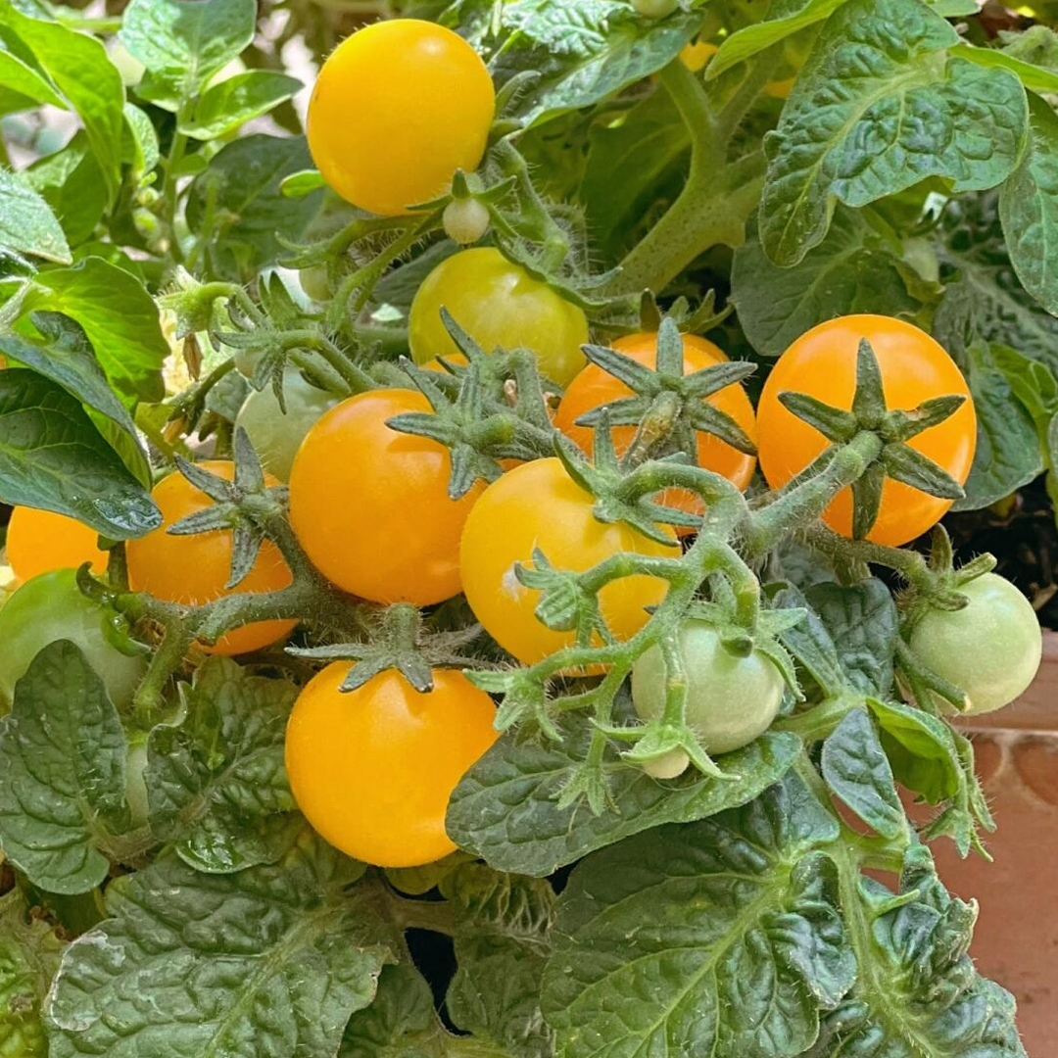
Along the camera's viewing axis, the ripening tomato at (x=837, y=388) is 205 mm out.
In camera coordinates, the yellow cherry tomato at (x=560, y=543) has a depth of 179 mm.
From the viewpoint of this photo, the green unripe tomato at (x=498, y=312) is 222 mm away.
